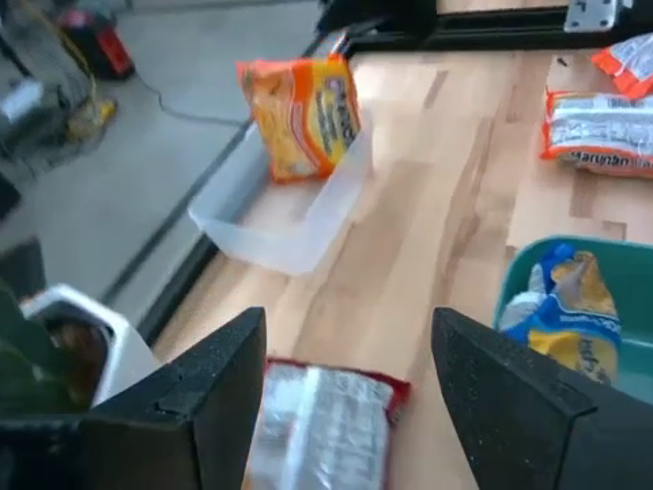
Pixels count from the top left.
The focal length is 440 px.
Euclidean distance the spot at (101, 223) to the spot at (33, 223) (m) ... 0.43
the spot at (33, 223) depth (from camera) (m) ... 2.11
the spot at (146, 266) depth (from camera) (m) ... 1.74
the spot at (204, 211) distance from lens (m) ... 0.43
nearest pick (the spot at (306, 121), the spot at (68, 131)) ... spot at (306, 121)
